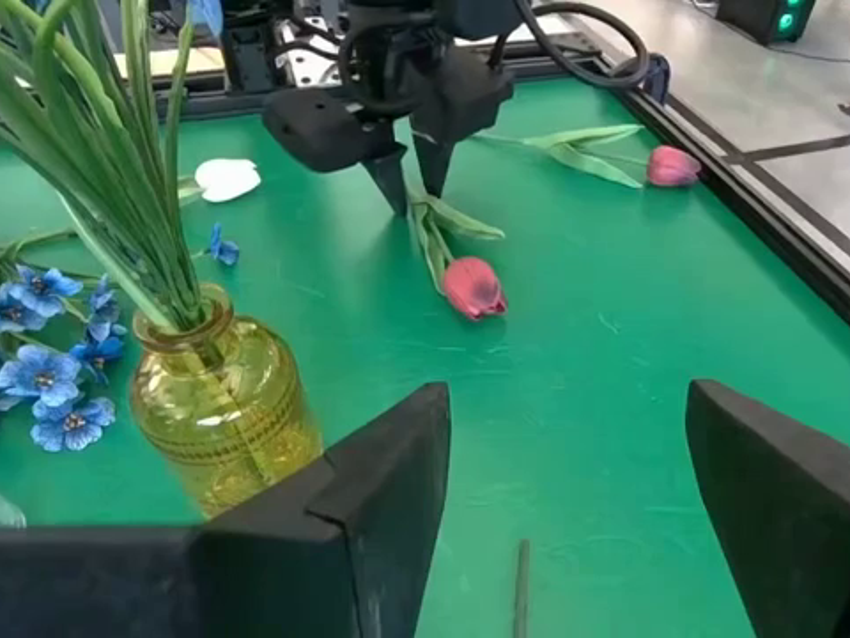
Question: For a 1 in opening, is the pink bud seen at (470, 282) narrow enough? Answer yes or no.
Answer: No.

Question: Farther one, the yellow vase or the pink bud seen at (470, 282)?
Answer: The more distant is the pink bud.

